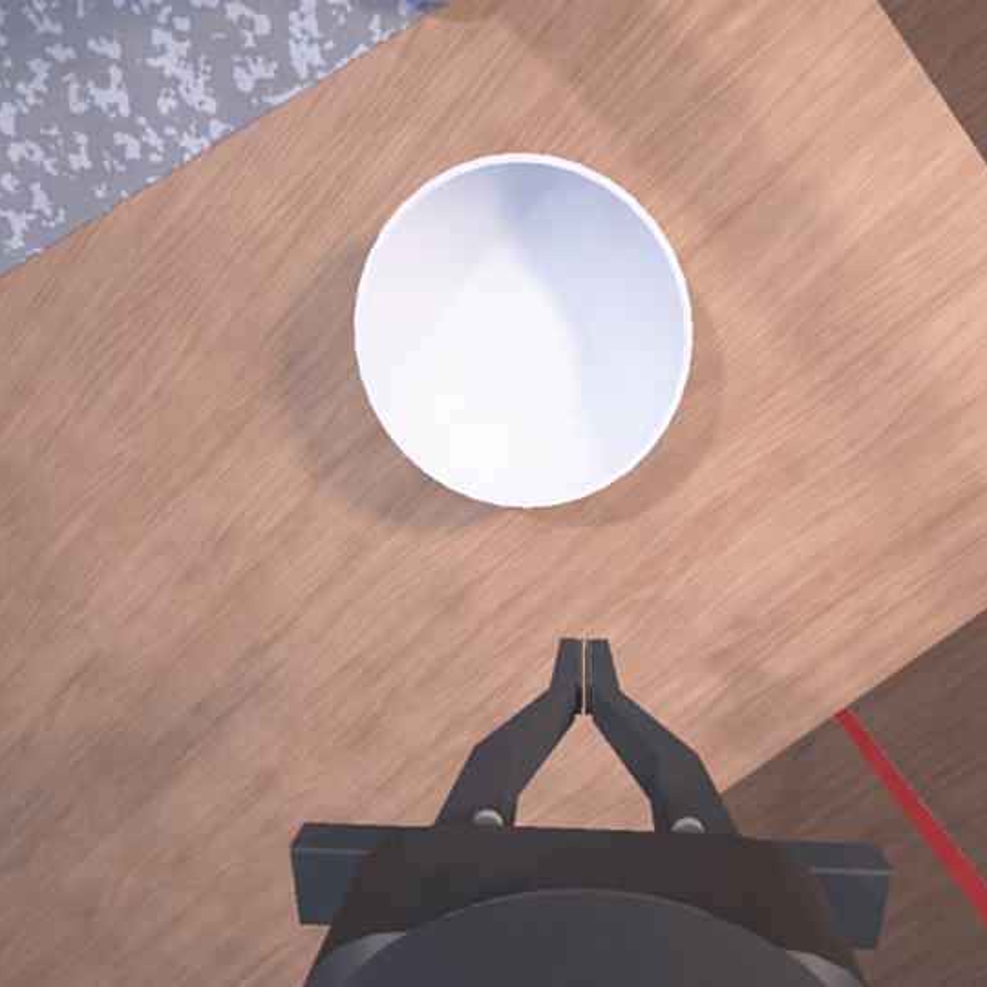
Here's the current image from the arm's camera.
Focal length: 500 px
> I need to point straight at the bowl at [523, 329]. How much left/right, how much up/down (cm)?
left 3.2 centimetres, then up 11.5 centimetres
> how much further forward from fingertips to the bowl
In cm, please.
12.5 centimetres
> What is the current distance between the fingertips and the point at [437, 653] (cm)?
18.0 centimetres
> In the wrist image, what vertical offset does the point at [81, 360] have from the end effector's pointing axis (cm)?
up 9.9 centimetres
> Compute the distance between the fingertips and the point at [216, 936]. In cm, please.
44.7 centimetres
